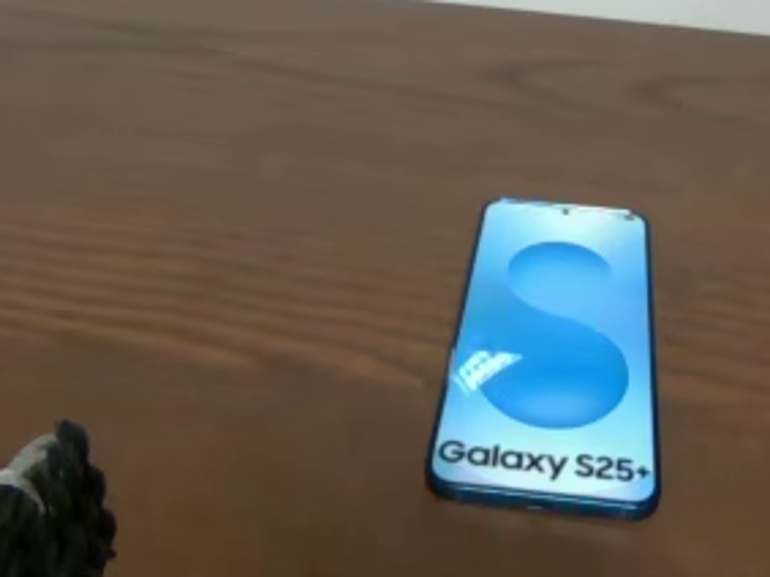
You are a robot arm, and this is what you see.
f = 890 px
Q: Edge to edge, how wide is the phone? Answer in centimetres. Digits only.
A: 7.5
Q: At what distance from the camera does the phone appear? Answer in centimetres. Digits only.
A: 30.3
